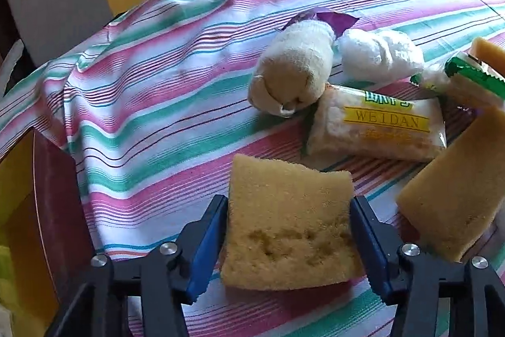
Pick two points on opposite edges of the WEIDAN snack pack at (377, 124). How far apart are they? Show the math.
Real size ~ 4.2 cm
Edges: (375, 157), (379, 93)
Size in the image = sqrt((379 - 375)**2 + (157 - 93)**2) = 64 px
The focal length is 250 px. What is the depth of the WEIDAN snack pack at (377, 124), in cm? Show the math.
Depth = focal length * real size / size in the image = 250 * 4.2 / 64 = 16.4 cm
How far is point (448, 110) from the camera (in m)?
0.181
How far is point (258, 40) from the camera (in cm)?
23.0
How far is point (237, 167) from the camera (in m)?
0.118
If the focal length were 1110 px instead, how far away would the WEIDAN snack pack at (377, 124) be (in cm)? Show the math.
Depth = focal length * real size / size in the image = 1110 * 4.2 / 64 = 72.8 cm
